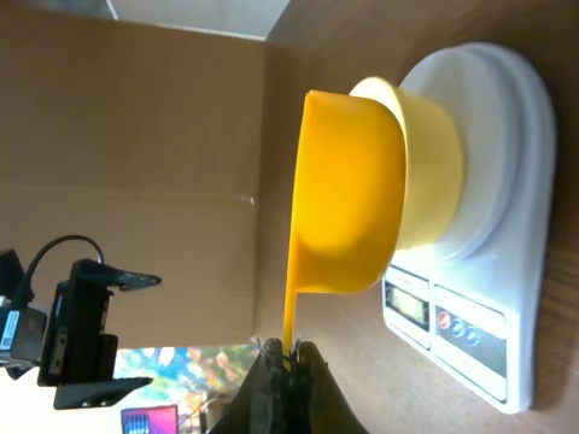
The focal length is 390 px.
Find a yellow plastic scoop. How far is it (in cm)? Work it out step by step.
Location: (351, 154)
Edge pixels: (292, 217), (398, 227)
Size in the image = sqrt((398 - 292)^2 + (227 - 217)^2) = 106 px
Actual size: about 3.0 cm
Depth = focal length * actual size / size in the image = 390 * 3.0 / 106 = 11.0 cm
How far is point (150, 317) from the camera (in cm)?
102.7
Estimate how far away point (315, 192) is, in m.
0.107
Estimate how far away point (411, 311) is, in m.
0.312
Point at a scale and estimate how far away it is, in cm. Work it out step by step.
Location: (461, 282)
Edge pixels: (454, 376), (485, 44)
Size in the image = sqrt((485 - 454)^2 + (376 - 44)^2) = 333 px
Actual size: about 21.5 cm
Depth = focal length * actual size / size in the image = 390 * 21.5 / 333 = 25.2 cm
